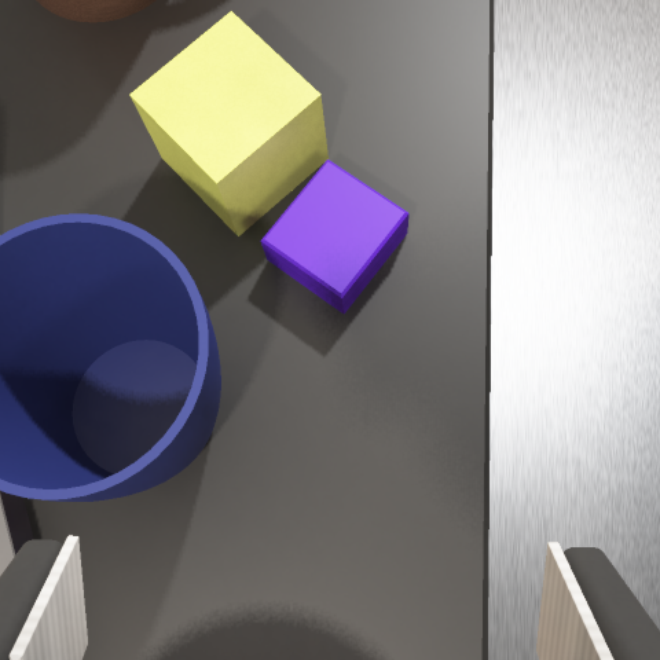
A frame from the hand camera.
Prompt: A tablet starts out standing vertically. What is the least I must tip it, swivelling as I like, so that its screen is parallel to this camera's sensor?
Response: about 74 degrees

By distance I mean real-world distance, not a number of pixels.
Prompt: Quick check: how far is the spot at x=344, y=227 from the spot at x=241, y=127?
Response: about 4.7 cm

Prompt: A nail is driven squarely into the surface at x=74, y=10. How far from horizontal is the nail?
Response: about 10 degrees

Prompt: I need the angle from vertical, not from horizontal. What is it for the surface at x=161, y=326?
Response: about 13 degrees

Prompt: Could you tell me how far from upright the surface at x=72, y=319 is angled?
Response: about 11 degrees

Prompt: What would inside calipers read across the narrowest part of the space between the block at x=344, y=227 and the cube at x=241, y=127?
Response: about 0.8 cm

